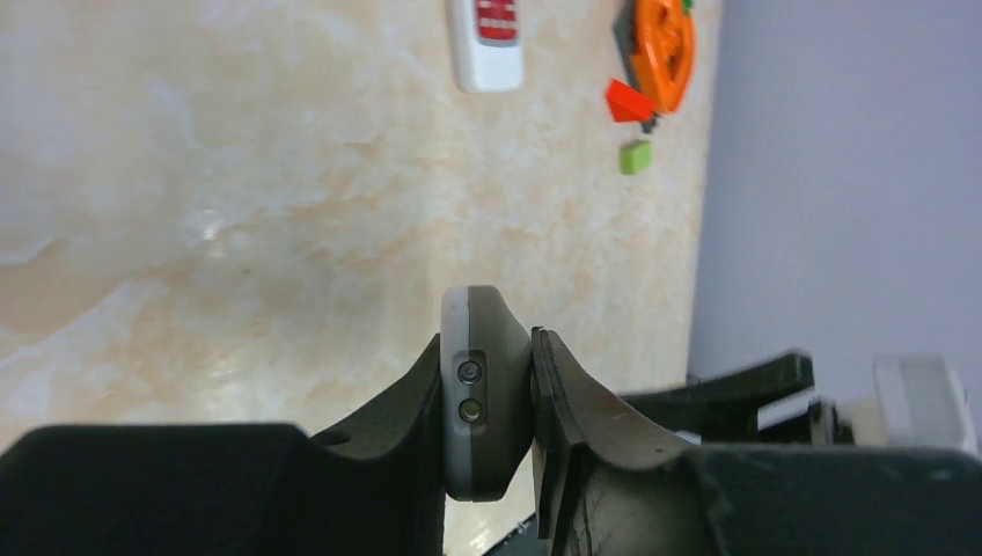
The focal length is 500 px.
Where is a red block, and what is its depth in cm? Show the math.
Position in the image: (632, 107)
Endpoints: (605, 95), (651, 116)
Span in the image = sqrt((651 - 605)^2 + (116 - 95)^2) = 51 px
Real span: about 4.8 cm
Depth = focal length * real span / span in the image = 500 * 4.8 / 51 = 47.1 cm
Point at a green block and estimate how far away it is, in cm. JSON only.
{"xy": [636, 151], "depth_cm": 51.1}
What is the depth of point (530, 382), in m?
0.12
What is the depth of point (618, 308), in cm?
55.7
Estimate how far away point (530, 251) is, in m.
0.40
